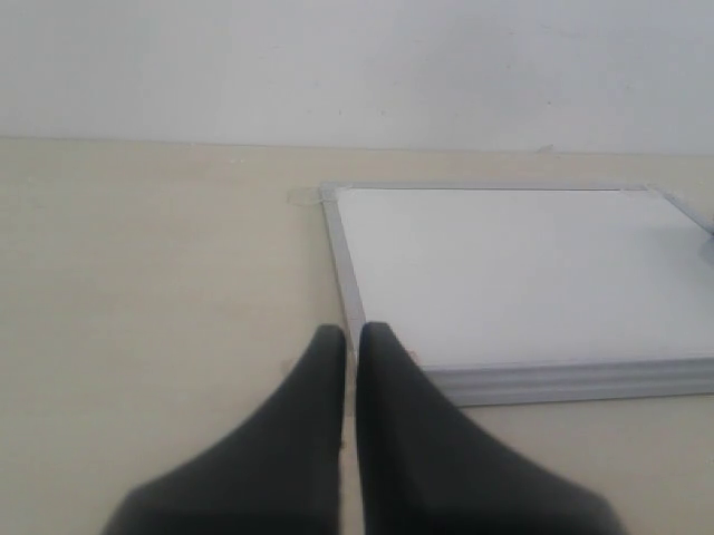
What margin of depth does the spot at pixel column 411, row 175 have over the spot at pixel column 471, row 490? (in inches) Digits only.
23.0
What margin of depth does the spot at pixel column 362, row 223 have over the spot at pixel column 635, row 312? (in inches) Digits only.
3.5
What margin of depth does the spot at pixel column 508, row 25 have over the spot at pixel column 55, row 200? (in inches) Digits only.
4.1
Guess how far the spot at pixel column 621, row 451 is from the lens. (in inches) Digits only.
12.7
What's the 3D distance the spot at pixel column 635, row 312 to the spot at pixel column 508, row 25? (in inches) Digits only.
14.3
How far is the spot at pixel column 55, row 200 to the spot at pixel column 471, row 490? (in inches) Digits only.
21.8
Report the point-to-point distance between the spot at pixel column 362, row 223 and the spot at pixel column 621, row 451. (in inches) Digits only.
11.1
